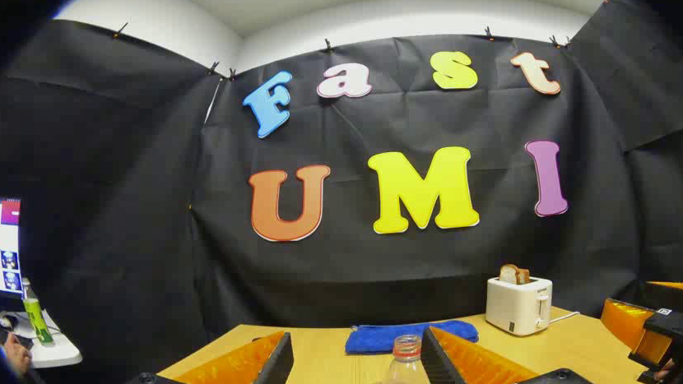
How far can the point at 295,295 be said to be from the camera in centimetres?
77.1

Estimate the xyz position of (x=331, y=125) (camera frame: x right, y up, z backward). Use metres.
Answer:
(-0.041, 0.284, -0.946)

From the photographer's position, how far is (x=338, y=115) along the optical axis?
3.121 ft

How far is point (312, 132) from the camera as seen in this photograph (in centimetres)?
95.9

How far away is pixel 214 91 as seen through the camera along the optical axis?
1106 millimetres

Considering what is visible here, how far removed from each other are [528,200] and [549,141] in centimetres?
28.9

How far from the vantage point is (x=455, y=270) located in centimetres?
69.7

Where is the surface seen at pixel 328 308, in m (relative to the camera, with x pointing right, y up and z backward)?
(-0.046, -0.416, -0.746)

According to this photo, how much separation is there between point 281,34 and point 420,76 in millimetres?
1166

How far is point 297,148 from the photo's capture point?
95.2 cm

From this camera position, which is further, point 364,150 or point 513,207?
point 364,150

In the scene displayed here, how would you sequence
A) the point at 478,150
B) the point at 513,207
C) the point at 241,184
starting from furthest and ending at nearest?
the point at 241,184 > the point at 478,150 > the point at 513,207

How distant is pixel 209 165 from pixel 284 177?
0.334 metres

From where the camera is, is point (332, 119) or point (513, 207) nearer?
point (513, 207)

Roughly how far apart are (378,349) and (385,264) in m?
0.304

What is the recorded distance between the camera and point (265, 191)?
2.971ft

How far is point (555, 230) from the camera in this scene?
2.096 ft

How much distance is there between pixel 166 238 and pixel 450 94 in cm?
119.8

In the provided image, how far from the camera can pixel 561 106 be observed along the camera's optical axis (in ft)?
2.357

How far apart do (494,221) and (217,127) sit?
1.154 meters

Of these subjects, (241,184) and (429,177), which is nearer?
(429,177)

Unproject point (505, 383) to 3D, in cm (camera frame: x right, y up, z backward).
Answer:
(6.5, -8.4, -6.0)

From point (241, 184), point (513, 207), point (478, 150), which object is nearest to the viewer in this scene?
point (513, 207)
